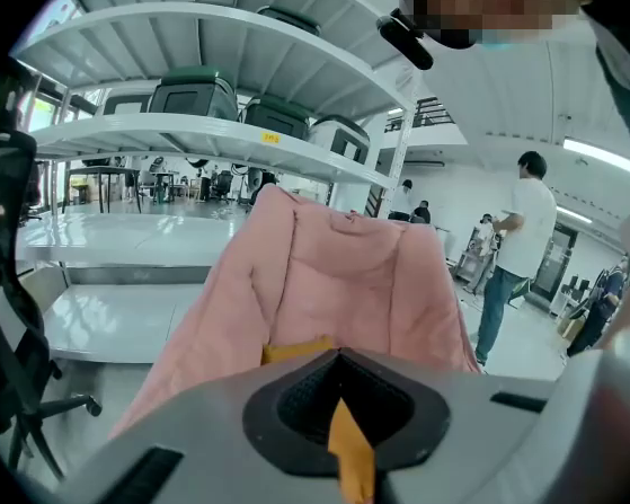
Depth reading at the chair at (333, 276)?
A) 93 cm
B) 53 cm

B

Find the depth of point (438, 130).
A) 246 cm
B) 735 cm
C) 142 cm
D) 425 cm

A

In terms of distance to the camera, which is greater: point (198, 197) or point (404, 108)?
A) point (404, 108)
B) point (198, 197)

B

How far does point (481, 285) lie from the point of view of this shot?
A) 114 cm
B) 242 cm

B

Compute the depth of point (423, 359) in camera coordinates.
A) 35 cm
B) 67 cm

A

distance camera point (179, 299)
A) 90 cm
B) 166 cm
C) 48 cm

A

